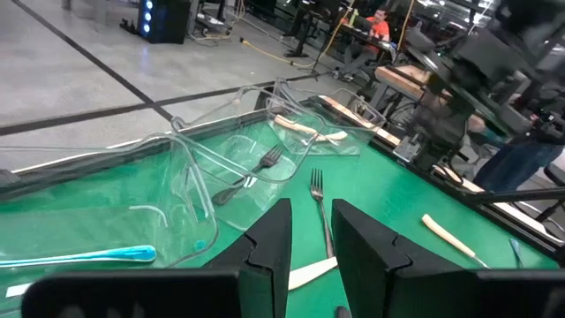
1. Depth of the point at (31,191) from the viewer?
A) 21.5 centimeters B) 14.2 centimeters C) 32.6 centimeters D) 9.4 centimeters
C)
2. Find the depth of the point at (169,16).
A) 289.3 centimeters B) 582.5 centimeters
A)
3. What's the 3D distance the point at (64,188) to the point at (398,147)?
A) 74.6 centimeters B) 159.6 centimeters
A)
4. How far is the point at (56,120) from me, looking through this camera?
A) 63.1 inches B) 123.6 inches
A)
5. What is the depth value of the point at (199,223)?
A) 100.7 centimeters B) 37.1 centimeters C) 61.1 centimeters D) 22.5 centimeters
B)
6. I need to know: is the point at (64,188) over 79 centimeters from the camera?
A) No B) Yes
A)
